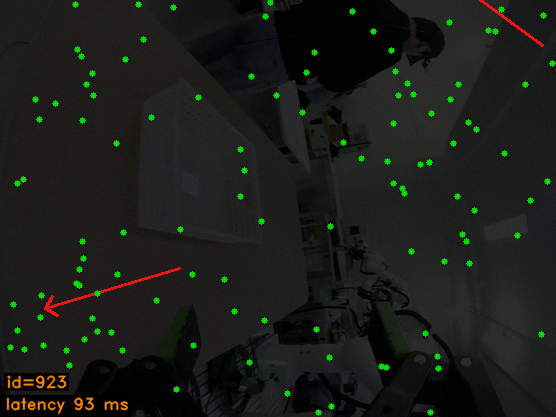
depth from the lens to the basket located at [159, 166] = 37.7 cm
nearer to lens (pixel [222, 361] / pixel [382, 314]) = pixel [382, 314]
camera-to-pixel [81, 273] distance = 27.9 cm
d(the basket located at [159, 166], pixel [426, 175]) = 469.4 cm
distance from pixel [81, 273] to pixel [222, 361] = 57.0 cm
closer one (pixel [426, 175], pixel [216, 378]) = pixel [216, 378]
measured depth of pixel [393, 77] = 404.3 cm
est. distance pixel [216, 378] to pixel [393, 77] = 446.4 cm
